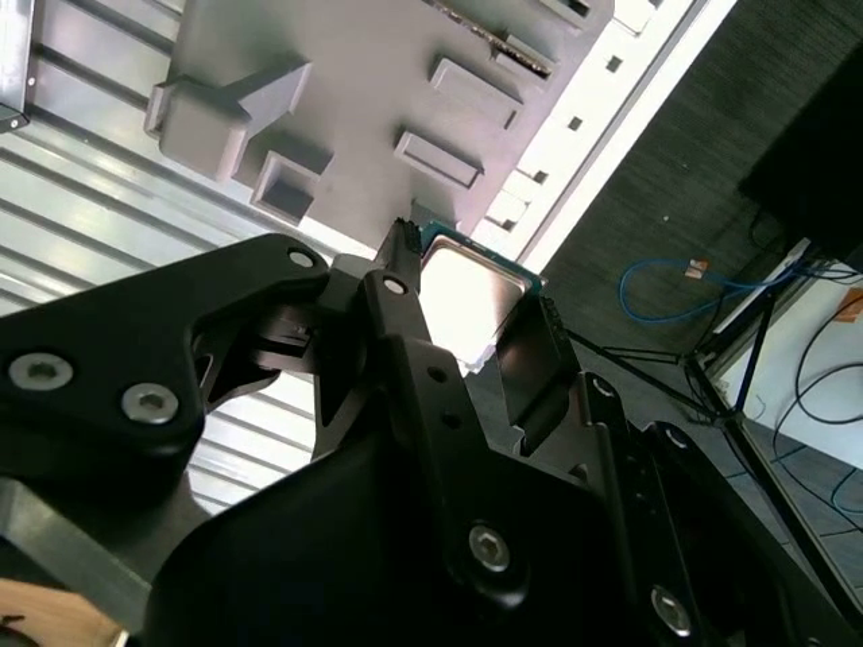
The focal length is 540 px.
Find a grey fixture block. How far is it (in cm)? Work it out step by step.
Pixel: (453, 81)
Edges: (434, 69), (514, 117)
Apparent size = sqrt((514 - 434)**2 + (117 - 69)**2) = 93 px
Physical size ~ 5.5 cm
Distance = focal length * physical size / apparent size = 540 * 5.5 / 93 = 31.9 cm
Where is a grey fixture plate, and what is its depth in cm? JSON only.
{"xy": [375, 53], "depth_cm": 31.5}
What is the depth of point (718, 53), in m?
1.056
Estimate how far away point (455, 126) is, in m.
0.335
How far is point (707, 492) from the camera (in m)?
0.102
